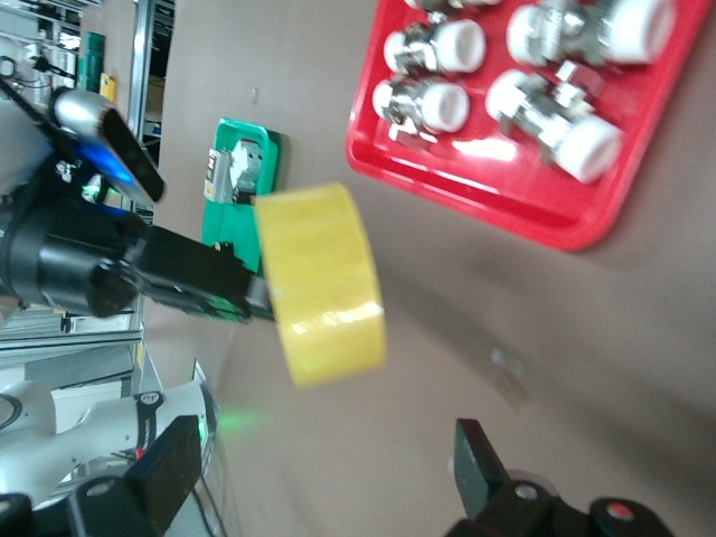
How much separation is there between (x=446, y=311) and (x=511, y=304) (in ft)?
0.247

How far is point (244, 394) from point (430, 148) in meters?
0.613

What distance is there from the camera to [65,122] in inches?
10.97

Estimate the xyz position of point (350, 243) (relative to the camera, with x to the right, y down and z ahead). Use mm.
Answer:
(-5, -14, 230)

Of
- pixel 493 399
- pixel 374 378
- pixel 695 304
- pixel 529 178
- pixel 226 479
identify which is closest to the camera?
pixel 695 304

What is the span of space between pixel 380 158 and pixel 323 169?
138 mm

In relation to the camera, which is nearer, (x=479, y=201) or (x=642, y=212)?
(x=642, y=212)

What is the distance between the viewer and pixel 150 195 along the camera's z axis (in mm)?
325

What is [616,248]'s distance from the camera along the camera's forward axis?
0.314 m

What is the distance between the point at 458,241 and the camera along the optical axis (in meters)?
0.431

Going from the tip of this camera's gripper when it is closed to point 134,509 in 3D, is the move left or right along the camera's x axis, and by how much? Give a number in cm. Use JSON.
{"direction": "left", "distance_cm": 4.2}

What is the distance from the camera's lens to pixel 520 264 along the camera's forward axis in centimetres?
37.6

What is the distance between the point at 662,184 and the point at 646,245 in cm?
4.3

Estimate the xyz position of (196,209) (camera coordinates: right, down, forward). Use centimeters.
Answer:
(-41.1, -15.1, 108.0)

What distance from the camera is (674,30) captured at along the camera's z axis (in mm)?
266

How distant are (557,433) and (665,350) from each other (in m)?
0.108

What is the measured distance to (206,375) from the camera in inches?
40.21

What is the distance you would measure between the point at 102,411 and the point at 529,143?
0.951 metres

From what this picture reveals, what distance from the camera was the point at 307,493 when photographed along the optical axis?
2.148 ft

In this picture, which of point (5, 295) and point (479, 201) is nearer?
point (5, 295)

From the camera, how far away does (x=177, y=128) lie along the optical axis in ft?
4.049

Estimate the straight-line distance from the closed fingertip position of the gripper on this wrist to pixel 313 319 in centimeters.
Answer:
7.1

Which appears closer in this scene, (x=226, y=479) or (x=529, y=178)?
(x=529, y=178)

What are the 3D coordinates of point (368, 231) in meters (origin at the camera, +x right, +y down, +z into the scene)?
(0.010, -0.049, 0.541)

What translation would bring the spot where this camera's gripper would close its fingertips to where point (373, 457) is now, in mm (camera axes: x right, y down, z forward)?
(26, 170, 368)

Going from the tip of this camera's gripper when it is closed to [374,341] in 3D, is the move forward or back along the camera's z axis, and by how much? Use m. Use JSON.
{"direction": "forward", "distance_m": 0.070}

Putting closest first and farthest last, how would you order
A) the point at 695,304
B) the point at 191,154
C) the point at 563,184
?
the point at 695,304, the point at 563,184, the point at 191,154
